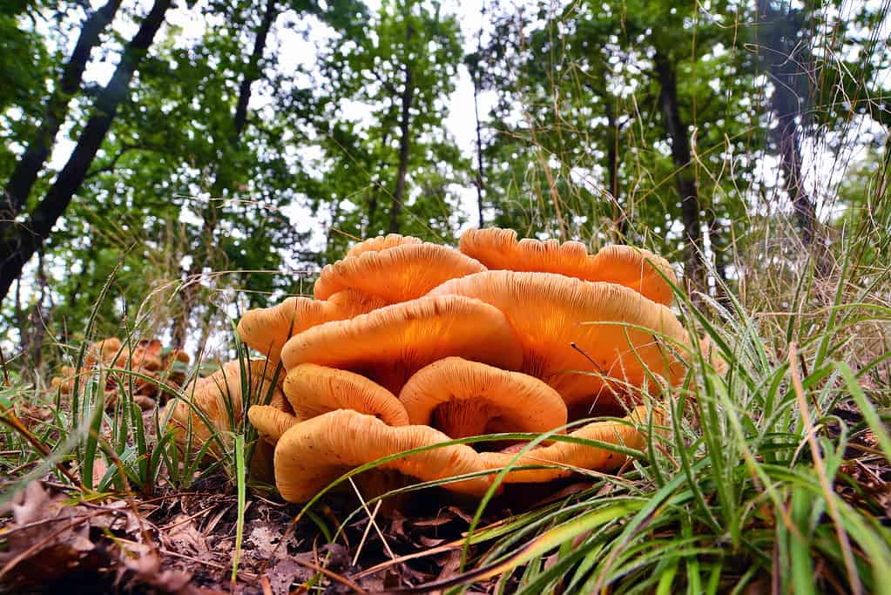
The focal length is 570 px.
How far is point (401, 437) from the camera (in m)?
0.22
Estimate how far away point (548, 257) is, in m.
0.30
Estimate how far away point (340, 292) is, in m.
0.30
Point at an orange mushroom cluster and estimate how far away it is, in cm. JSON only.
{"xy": [466, 357], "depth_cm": 27.7}
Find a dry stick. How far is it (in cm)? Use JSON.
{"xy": [371, 523], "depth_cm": 23.8}
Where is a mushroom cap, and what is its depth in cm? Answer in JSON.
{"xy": [581, 326], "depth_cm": 26.4}
